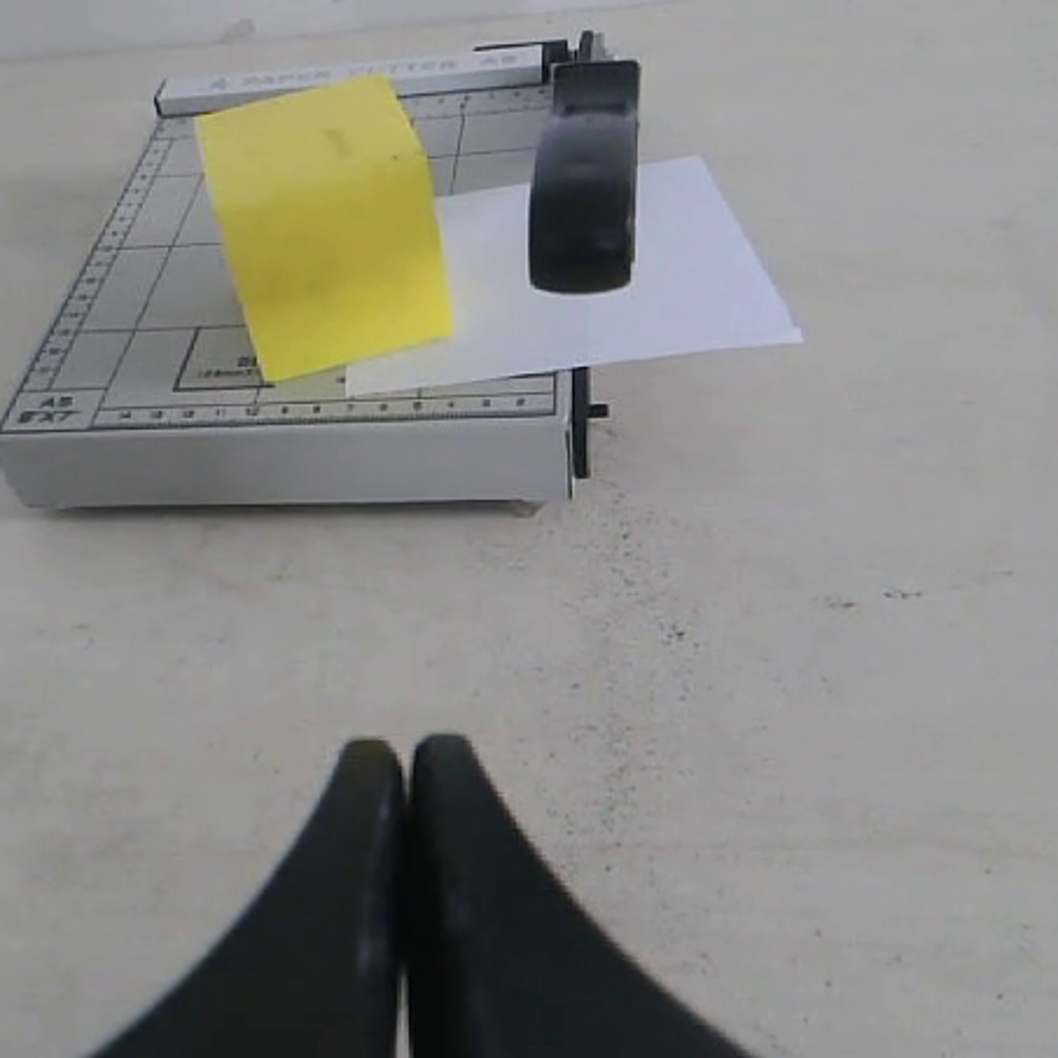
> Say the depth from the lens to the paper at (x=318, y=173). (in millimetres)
The camera is 314 mm from the paper at (x=318, y=173).
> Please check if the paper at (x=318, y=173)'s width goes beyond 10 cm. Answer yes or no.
No.
